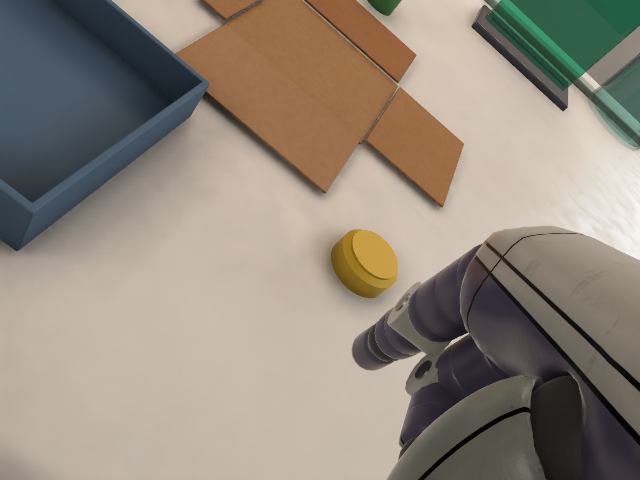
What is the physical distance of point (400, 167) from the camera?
470 mm

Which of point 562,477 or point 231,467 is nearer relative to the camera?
point 562,477

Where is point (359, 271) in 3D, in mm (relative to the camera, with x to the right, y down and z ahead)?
(24, 19, 354)

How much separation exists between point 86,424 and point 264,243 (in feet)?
0.477

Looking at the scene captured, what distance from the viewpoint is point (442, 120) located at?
0.581 m

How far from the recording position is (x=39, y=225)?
9.96 inches

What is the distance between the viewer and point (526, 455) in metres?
0.074

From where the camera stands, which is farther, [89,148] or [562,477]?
[89,148]

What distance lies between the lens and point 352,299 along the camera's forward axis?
358 mm

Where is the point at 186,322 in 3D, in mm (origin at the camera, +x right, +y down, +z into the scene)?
(-65, 40, 282)

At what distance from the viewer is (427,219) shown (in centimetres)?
46.0

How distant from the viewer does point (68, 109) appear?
309 millimetres

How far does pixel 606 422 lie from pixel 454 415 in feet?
0.076

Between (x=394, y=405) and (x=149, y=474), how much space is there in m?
0.146

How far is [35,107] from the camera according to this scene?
29.7cm

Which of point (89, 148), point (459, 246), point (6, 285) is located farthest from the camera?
point (459, 246)

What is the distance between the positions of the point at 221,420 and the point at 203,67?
0.241 m

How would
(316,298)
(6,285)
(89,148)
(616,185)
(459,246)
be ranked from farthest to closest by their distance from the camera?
(616,185) → (459,246) → (316,298) → (89,148) → (6,285)

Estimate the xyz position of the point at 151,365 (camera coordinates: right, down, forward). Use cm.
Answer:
(-7.5, 5.6, 25.9)

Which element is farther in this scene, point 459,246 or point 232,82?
point 459,246

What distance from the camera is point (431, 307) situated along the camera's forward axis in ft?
0.494

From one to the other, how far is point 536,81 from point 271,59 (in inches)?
19.97

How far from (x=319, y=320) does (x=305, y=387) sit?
0.146 ft
